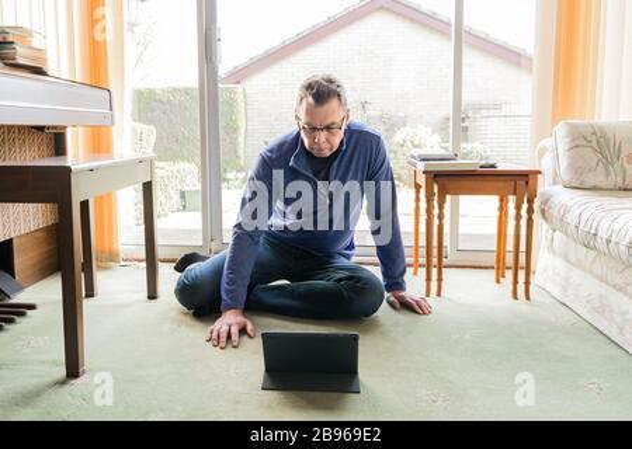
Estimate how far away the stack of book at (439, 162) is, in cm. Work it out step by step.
Endpoints: (407, 162), (480, 162)
True size ≈ 26.0 cm
Apparent size = 480 - 407 = 73 px
Focal length ≈ 610 px
Depth = focal length * true size / apparent size = 610 * 26.0 / 73 = 217.3 cm
